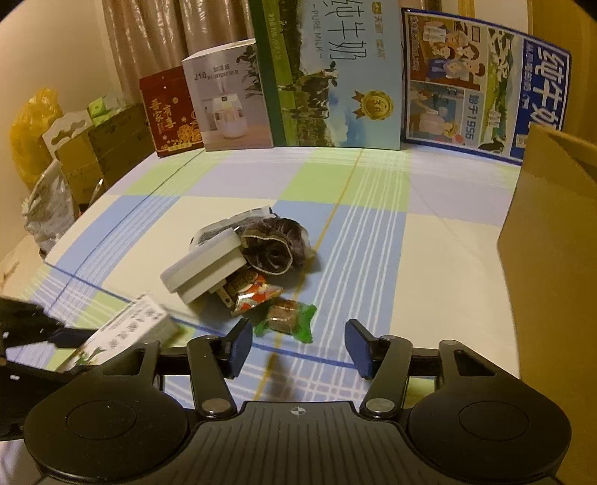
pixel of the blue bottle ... Not in view
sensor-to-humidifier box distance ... 38.6 cm
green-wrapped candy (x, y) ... <286, 317>
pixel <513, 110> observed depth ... 28.2 cm
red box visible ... Yes
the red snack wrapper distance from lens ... 19.7 cm
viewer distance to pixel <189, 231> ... 30.2 cm
